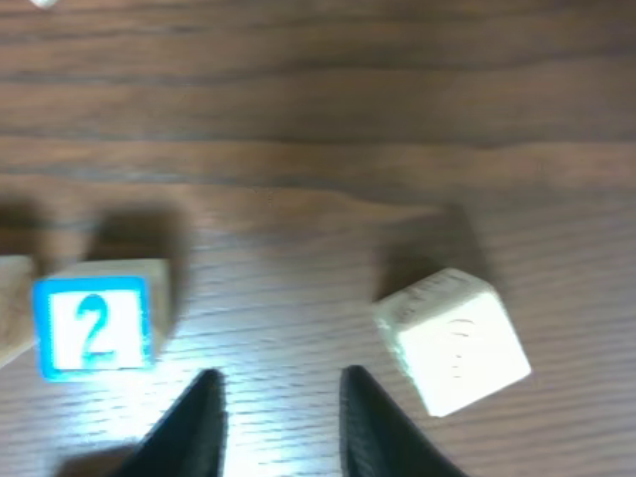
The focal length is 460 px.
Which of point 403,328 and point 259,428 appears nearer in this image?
point 403,328

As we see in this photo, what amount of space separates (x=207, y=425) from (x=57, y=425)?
0.364 feet

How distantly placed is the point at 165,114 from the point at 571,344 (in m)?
0.16

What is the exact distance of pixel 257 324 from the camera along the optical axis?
0.16m

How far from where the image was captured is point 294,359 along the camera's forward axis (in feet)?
0.53

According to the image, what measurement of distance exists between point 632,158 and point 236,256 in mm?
142

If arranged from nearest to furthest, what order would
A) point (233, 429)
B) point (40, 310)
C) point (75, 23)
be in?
point (40, 310) < point (75, 23) < point (233, 429)

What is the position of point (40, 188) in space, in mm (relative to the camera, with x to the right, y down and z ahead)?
(-92, -17, 145)

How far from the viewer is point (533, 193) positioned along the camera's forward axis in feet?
0.54

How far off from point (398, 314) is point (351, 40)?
0.295ft

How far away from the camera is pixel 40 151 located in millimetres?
143

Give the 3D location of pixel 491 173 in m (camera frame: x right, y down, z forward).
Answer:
(0.059, -0.022, 0.163)

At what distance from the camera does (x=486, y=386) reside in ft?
0.46

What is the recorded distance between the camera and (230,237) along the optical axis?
0.15 metres

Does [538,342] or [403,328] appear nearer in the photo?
[403,328]

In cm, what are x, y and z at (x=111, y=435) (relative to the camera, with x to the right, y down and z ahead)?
(-7.3, 6.9, 15.6)

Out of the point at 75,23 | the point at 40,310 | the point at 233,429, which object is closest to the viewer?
the point at 40,310

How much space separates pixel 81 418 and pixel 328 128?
13.2 centimetres

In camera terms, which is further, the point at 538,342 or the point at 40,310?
the point at 538,342

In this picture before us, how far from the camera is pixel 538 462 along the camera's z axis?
6.97 inches

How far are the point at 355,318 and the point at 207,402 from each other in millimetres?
90

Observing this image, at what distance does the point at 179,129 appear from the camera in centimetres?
14.9

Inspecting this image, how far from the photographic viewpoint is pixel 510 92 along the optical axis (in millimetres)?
161
